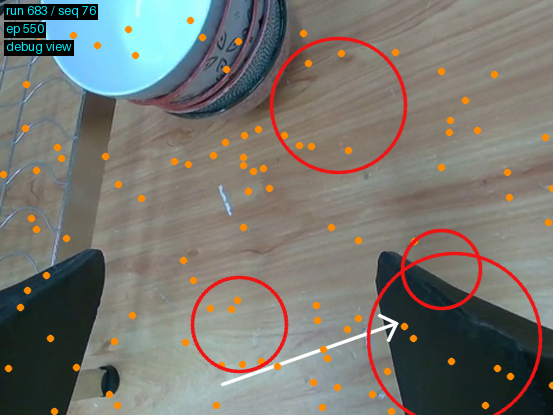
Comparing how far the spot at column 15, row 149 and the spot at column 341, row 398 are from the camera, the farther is the spot at column 15, row 149.
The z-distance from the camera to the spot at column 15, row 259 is 43.8 centimetres.
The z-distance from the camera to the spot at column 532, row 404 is 6.9 centimetres.
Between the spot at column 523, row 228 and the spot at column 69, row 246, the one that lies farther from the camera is the spot at column 69, row 246.
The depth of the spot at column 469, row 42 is 29.6 centimetres.
